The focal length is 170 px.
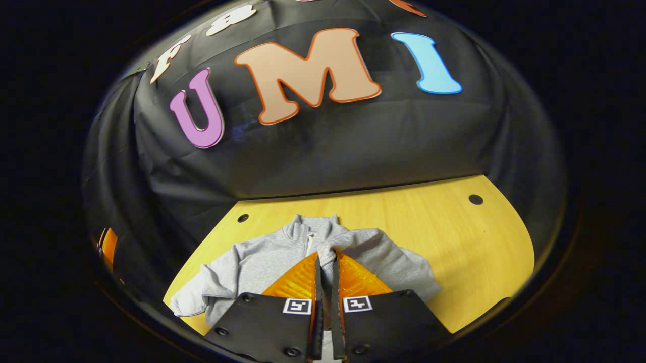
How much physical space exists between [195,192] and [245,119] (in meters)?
0.50

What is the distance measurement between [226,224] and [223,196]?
0.552 ft

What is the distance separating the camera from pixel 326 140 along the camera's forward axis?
1.545 ft

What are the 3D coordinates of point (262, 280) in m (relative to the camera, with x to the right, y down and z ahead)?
(-0.150, 0.263, 0.312)

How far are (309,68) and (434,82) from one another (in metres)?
0.37

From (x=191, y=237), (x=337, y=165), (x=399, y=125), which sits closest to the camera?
(x=399, y=125)

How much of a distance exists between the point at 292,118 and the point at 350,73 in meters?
0.23

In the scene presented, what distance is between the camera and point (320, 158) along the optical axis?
511 millimetres

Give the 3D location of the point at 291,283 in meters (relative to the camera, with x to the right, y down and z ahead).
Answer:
(-0.020, 0.068, 0.081)

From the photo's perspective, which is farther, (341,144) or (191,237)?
(191,237)

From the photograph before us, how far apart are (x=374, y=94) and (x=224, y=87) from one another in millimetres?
466

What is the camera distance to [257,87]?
14.38 inches

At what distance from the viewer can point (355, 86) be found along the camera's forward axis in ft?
1.19

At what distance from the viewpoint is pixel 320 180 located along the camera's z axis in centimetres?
56.9

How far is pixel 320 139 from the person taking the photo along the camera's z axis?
0.47 metres

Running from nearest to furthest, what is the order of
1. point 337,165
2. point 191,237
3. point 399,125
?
point 399,125 → point 337,165 → point 191,237

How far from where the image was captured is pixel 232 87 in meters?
0.36

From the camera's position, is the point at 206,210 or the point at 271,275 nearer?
the point at 271,275

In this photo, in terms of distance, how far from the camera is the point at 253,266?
0.36 m

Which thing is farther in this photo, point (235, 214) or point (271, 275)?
point (235, 214)

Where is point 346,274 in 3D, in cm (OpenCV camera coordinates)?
(1.5, 6.8, 9.4)

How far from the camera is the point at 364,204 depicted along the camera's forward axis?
1.716ft

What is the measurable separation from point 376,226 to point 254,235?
403mm
